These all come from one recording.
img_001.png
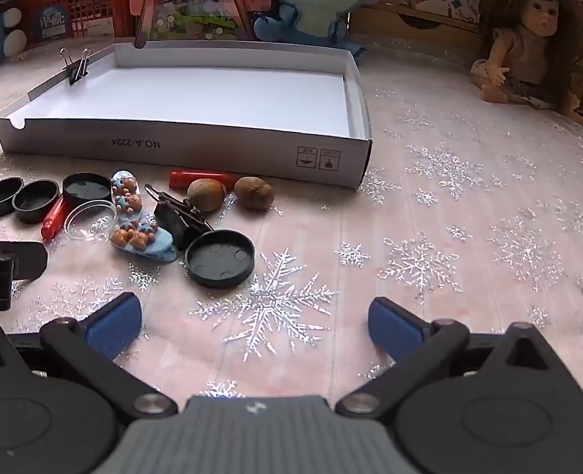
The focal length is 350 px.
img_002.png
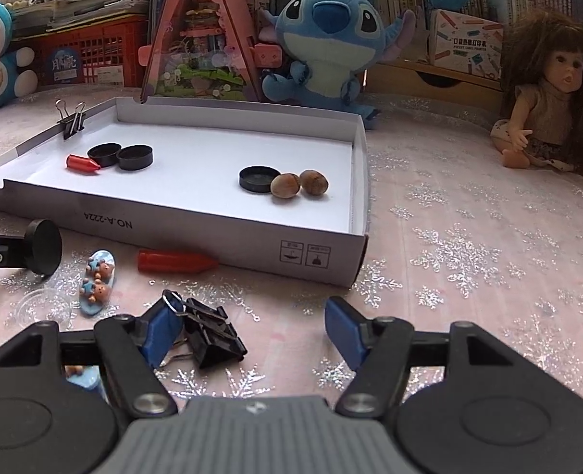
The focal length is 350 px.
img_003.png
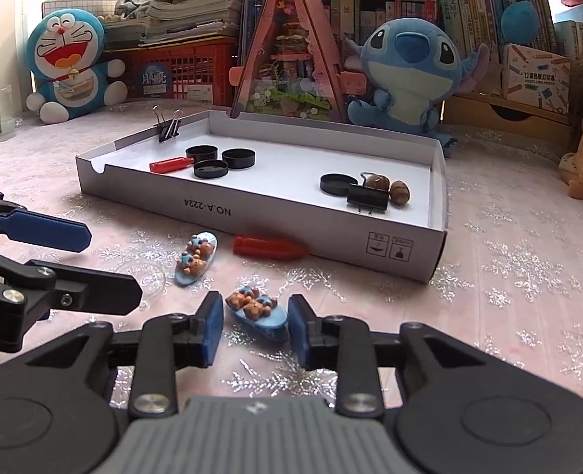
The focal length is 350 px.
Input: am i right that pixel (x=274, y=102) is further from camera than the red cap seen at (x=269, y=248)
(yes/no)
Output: Yes
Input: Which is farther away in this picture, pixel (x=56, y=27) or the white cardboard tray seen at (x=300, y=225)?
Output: Pixel (x=56, y=27)
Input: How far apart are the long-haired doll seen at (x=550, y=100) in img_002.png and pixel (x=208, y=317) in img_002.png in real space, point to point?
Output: 0.517 m
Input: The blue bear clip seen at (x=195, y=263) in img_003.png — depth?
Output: 0.196 m
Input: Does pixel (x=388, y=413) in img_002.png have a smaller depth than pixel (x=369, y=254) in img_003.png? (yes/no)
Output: Yes
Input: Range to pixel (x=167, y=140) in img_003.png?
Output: 0.390 m
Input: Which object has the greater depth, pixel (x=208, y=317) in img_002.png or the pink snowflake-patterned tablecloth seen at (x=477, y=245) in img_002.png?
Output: The pink snowflake-patterned tablecloth seen at (x=477, y=245) in img_002.png
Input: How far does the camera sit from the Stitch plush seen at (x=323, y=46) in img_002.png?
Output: 0.406 m
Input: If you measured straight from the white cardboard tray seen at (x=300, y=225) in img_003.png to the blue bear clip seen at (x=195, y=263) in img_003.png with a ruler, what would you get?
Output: 0.066 m
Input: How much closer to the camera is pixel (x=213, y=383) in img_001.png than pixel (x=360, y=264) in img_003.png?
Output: 0.086 m
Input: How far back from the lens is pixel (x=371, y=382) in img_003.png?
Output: 0.068 m
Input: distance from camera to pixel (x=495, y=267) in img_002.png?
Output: 0.224 m
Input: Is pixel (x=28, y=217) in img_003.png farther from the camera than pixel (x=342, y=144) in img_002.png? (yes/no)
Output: No
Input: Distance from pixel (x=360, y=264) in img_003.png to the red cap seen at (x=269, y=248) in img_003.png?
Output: 0.056 m
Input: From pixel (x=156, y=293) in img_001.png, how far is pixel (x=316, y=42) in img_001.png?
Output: 0.418 m
